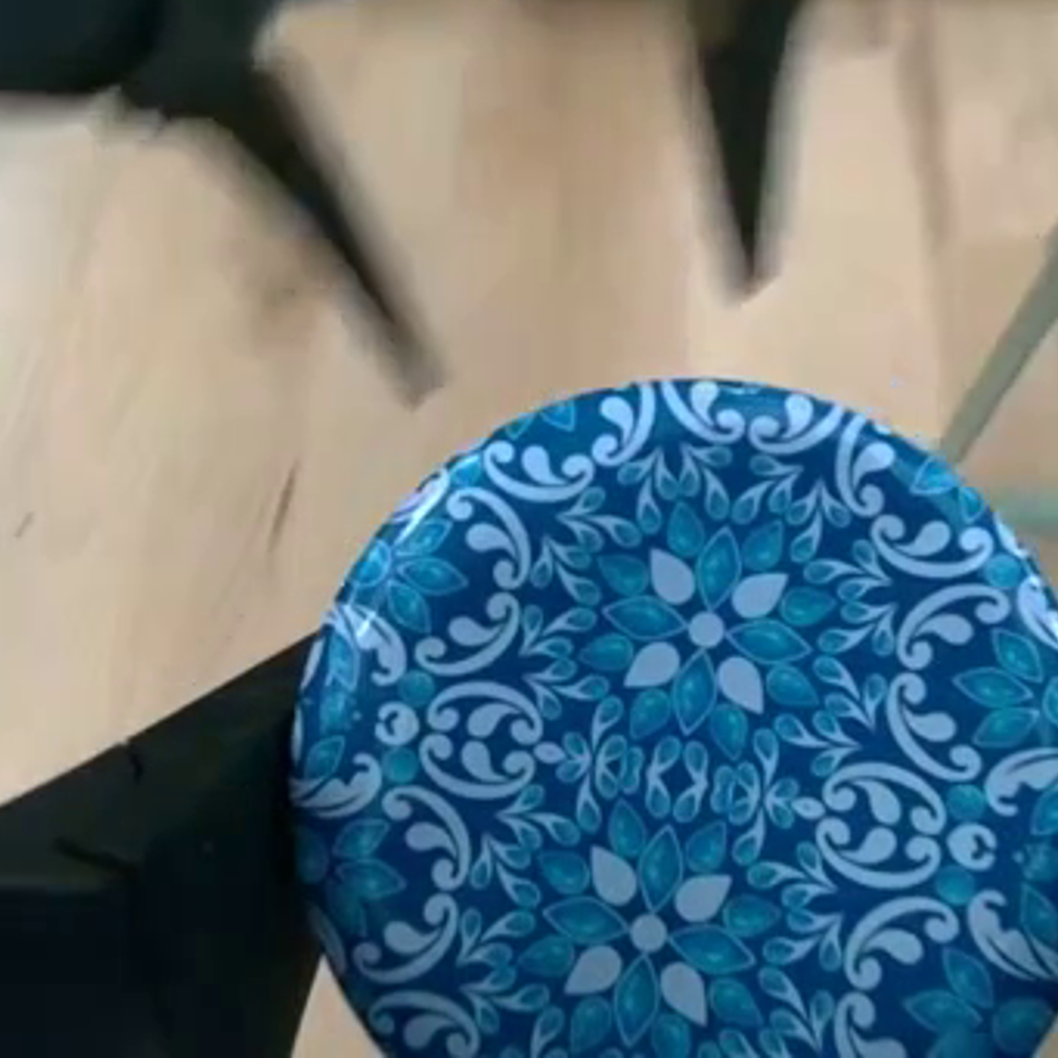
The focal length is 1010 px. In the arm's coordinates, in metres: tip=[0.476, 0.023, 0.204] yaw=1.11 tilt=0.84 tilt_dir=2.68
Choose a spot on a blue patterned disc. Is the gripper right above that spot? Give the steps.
Blue patterned disc: at (705, 715)
Spot straight below the gripper: (685, 664)
Offset right in the image: about -0.001 m
Offset up in the image: about -0.013 m
Image right, in the arm's axes = (cos(yaw), sin(yaw)) = (cos(1.11), sin(1.11)) = (0.445, 0.896)
Image up, in the arm's axes = (-sin(yaw), cos(yaw)) = (-0.896, 0.445)
Move = offset right * image right + offset up * image up = -0.001 * (0.445, 0.896) + (-0.013) * (-0.896, 0.445) = (0.011, -0.007) m
Target = tip + move = (0.476, 0.023) + (0.011, -0.007) = (0.487, 0.016) m
Length of the move = sqrt(0.011^2 + (-0.007)^2) = 0.013 m
Lined up (within 0.02 m)? 0.013 < 0.02, so yes
